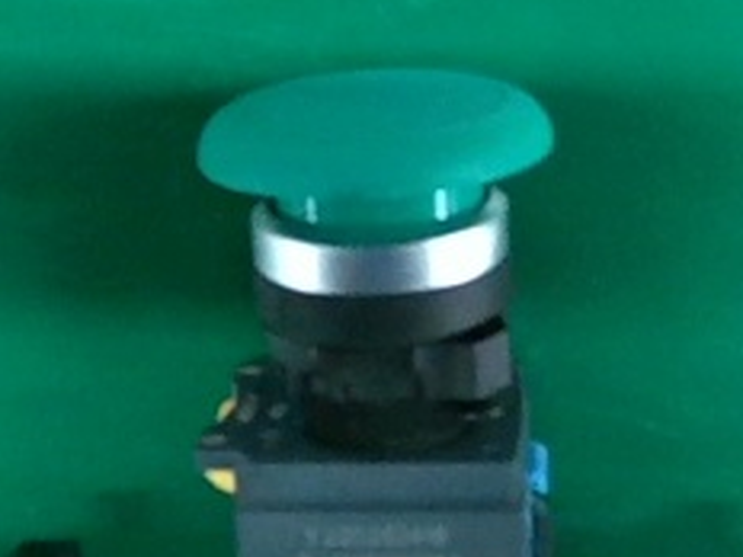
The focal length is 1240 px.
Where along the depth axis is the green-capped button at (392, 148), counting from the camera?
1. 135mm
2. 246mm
1
